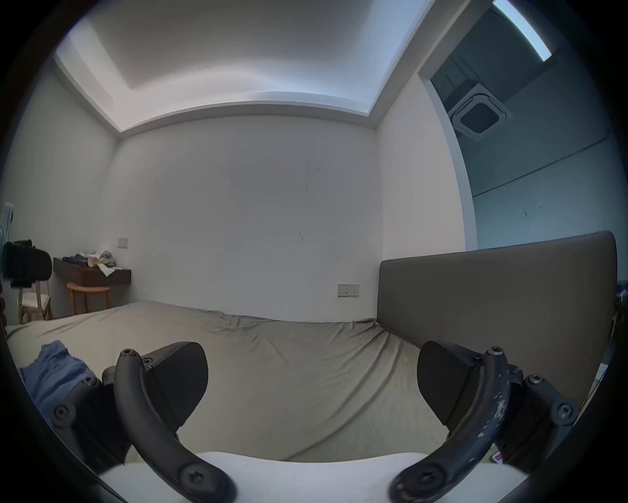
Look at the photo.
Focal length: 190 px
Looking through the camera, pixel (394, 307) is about 1133 mm away.
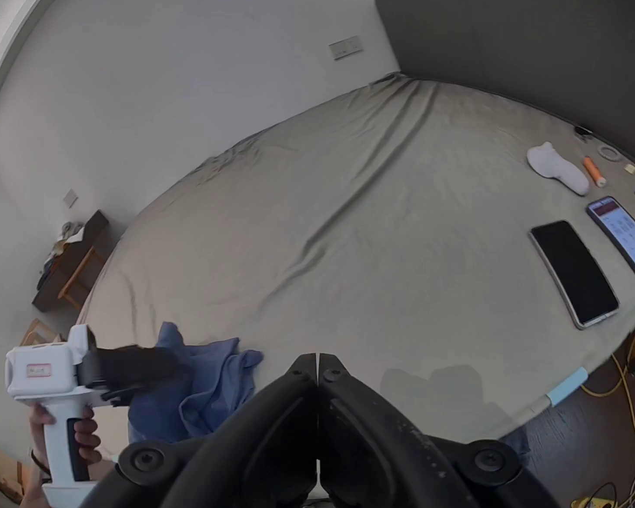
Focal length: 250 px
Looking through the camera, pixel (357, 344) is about 276 mm away.
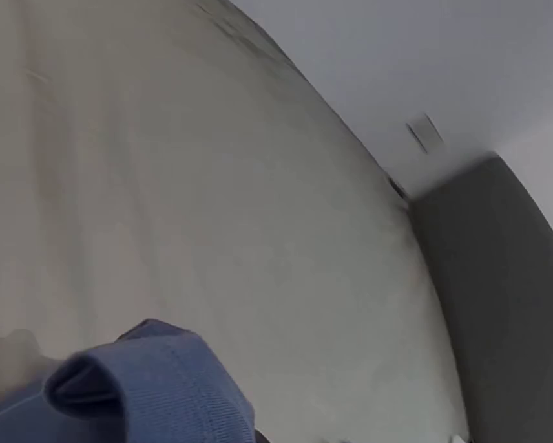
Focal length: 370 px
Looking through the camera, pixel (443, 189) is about 1575 mm away.
